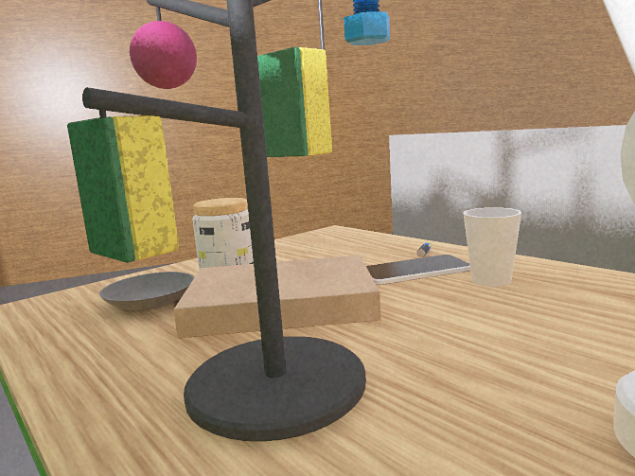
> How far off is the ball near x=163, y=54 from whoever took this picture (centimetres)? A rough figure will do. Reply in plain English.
That's 41 cm.
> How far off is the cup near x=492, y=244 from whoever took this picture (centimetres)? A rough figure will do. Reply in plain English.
That's 60 cm.
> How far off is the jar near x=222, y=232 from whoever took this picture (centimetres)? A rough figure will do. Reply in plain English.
That's 68 cm.
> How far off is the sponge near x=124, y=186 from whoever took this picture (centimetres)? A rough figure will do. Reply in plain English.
That's 30 cm.
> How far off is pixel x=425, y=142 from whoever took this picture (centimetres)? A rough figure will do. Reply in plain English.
That's 110 cm.
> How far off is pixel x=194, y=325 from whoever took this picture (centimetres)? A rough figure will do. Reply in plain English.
That's 53 cm.
